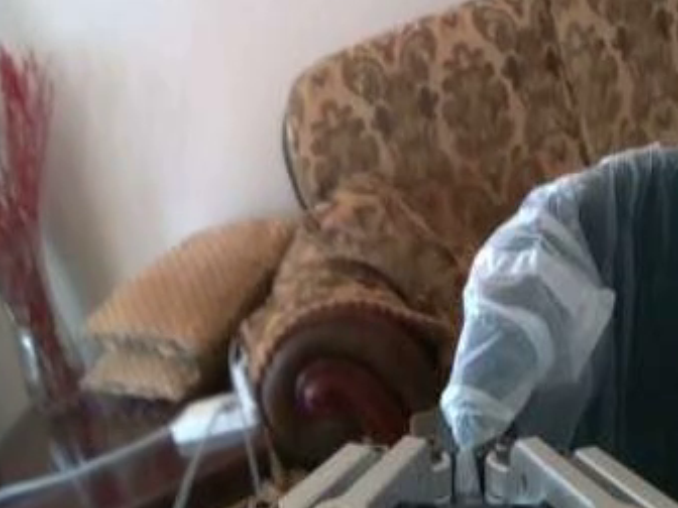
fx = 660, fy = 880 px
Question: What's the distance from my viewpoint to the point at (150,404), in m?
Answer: roughly 1.62 m

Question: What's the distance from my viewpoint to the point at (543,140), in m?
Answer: roughly 1.68 m

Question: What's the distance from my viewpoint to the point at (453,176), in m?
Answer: roughly 1.69 m

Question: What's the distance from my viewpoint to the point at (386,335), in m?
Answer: roughly 1.20 m

